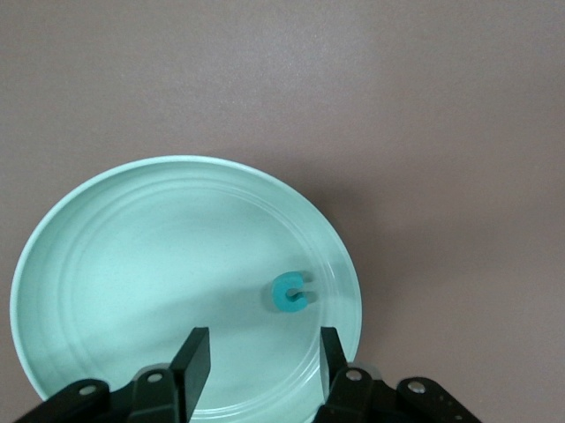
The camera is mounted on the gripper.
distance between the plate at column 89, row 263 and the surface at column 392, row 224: 0.190 m
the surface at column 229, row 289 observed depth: 0.217 m
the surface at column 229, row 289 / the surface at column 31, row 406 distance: 0.159 m
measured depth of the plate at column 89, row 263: 0.206 m
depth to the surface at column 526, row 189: 0.223 m
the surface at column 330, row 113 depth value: 0.204 m
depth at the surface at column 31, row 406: 0.229 m
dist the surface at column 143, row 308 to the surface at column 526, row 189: 0.260 m
